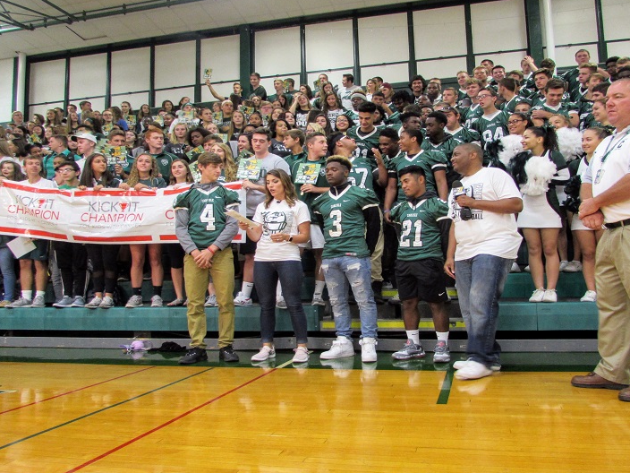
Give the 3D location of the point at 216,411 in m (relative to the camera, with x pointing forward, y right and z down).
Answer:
(3.03, -0.56, 0.99)

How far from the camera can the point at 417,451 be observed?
7.41 ft

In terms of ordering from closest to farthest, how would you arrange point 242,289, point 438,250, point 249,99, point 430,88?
point 438,250
point 242,289
point 430,88
point 249,99

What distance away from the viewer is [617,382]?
3.01 meters

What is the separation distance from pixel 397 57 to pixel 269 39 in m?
3.47

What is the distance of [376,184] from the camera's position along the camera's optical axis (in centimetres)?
546

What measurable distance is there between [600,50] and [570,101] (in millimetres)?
6283

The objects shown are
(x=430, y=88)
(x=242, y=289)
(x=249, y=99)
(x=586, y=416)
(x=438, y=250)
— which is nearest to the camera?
(x=586, y=416)

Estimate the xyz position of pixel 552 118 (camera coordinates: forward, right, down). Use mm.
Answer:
(5037, 2347, -1162)

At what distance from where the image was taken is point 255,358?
4407mm

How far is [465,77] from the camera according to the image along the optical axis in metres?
8.86

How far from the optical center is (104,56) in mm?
15288

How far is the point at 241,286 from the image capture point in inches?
230

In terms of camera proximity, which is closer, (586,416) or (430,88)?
(586,416)

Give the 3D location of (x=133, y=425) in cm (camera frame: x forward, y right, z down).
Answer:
(285, -95, 100)

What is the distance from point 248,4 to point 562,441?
12.6 metres

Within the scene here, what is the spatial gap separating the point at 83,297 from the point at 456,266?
4159 millimetres

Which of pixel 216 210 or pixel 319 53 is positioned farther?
pixel 319 53

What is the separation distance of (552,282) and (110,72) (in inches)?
561

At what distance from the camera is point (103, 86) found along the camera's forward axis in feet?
49.8

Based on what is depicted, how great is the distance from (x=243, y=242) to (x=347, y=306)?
5.09 ft

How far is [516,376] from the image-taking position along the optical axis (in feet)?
11.5

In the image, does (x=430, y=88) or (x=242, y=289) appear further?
(x=430, y=88)
